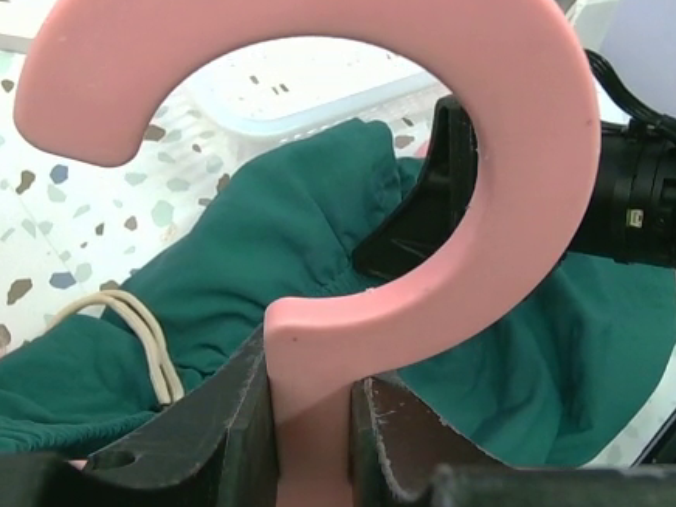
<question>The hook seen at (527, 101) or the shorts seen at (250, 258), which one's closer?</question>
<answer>the hook</answer>
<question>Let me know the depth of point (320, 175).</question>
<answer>34.6 cm</answer>
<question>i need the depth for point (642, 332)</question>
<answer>38.5 cm</answer>
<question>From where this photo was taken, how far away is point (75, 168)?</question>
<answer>42.9 cm</answer>
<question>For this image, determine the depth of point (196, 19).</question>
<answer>7.3 cm</answer>
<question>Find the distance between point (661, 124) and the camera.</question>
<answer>24.1 cm</answer>
